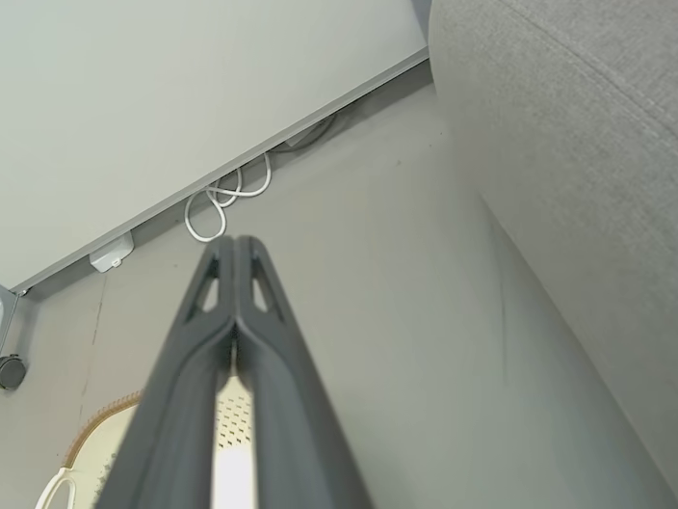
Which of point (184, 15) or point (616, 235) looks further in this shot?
point (184, 15)

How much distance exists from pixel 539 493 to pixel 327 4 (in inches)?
24.75

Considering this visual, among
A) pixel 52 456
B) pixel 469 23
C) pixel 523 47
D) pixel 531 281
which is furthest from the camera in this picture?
pixel 52 456

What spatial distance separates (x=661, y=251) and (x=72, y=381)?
82.5 centimetres

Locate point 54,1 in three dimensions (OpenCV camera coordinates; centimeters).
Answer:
(-37.2, -33.7, 53.9)

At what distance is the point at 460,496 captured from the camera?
477 millimetres

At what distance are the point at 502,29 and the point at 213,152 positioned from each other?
1.840 ft

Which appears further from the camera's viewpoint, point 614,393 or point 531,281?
point 531,281

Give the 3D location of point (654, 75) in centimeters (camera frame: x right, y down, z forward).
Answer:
(13.7, -7.9, 22.9)

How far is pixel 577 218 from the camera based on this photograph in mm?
282

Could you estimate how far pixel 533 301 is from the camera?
0.561 m

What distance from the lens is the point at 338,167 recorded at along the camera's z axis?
80.3cm

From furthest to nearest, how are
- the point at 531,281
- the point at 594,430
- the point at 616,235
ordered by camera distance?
the point at 531,281 → the point at 594,430 → the point at 616,235

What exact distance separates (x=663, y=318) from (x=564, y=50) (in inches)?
5.63

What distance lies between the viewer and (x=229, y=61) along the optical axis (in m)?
0.673

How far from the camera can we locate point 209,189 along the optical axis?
88.8cm

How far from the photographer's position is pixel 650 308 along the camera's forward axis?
246mm

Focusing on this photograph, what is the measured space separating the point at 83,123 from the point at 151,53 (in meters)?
0.163

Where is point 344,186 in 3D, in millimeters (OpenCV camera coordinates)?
(5, -110, 773)

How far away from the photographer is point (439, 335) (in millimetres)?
576

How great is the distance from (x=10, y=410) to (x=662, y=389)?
3.084 feet

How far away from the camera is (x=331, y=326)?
63.3cm

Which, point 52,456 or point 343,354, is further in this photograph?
point 52,456
